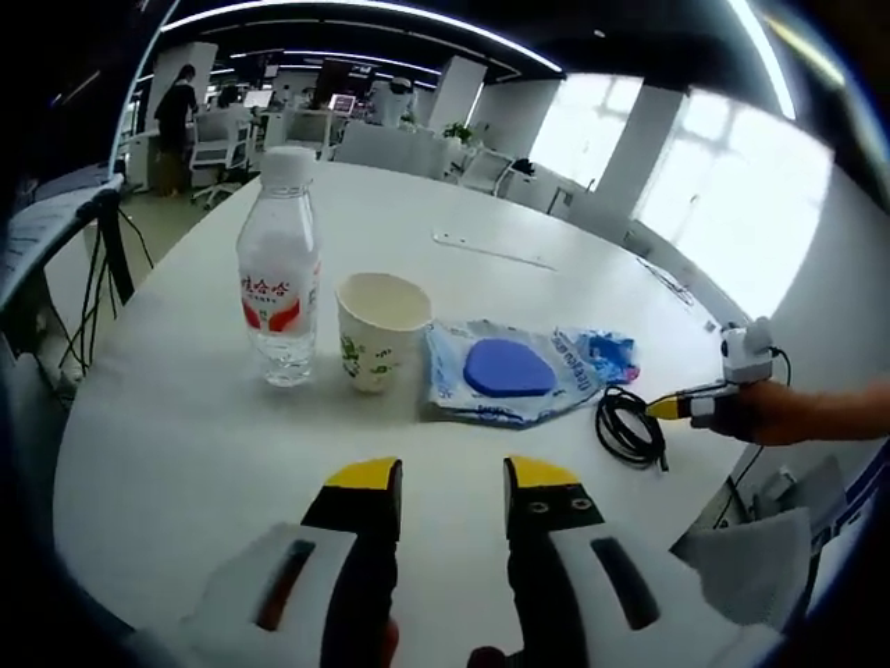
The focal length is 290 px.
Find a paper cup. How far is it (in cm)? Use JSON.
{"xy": [378, 327], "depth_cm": 18.2}
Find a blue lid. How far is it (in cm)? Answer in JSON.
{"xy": [508, 368], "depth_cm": 29.9}
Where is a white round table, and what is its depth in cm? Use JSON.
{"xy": [459, 209], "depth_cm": 75.7}
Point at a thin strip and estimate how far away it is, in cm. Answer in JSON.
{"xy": [494, 251], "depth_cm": 58.0}
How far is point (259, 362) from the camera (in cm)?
19.1
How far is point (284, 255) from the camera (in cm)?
14.0
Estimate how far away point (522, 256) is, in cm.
61.3
